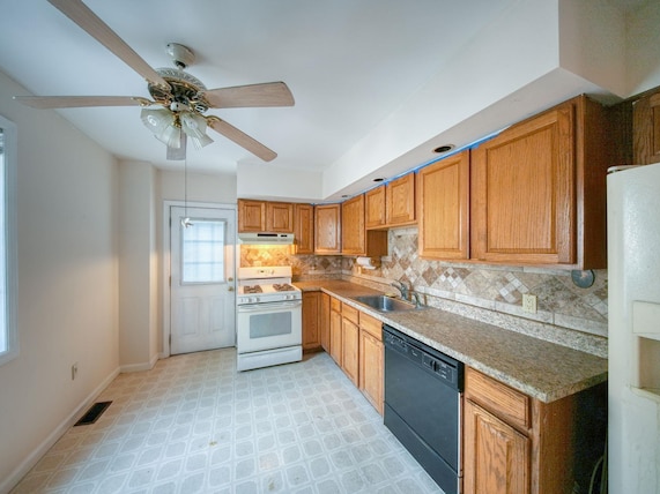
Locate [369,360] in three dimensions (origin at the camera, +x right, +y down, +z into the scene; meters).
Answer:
(0.34, 1.04, 2.14)

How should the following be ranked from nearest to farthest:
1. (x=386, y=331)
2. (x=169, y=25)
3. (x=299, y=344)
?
(x=169, y=25) < (x=386, y=331) < (x=299, y=344)

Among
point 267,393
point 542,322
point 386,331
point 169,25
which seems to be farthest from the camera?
point 267,393

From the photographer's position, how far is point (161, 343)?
2.91 meters

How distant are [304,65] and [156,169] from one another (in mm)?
2650

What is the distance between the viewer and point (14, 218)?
131 cm

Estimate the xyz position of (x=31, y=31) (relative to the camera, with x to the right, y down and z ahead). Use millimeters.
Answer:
(-1434, -1032, 1001)

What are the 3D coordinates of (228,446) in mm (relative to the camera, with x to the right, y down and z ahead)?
(-764, 1472, 1652)

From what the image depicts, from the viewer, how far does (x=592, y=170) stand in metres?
1.11

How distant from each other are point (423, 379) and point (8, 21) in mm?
2834

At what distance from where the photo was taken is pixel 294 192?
3.03 metres

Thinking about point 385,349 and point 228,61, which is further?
point 385,349

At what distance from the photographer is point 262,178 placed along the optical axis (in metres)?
2.88

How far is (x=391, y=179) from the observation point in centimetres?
234

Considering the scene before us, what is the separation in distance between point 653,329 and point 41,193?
326cm

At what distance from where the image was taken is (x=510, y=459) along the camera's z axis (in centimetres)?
108

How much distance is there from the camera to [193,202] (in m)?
3.08

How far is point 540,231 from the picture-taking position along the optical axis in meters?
1.22

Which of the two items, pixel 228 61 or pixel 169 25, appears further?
pixel 228 61

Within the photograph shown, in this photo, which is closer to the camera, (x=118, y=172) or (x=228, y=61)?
(x=228, y=61)

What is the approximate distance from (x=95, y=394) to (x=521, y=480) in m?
3.30

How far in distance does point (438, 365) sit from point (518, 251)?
2.52 feet

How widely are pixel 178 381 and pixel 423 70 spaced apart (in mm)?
3491
